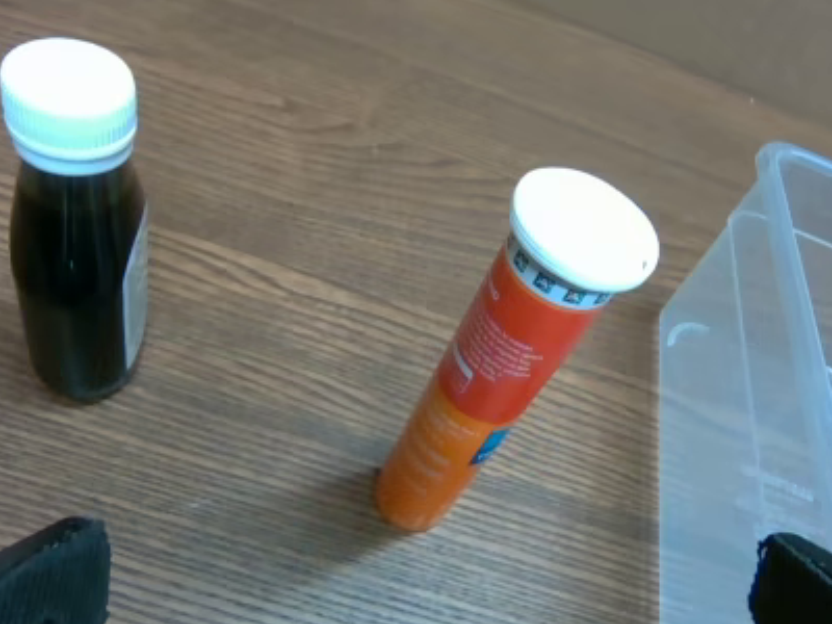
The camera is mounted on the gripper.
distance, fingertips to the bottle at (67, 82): 13.8 centimeters
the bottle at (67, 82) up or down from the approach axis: up
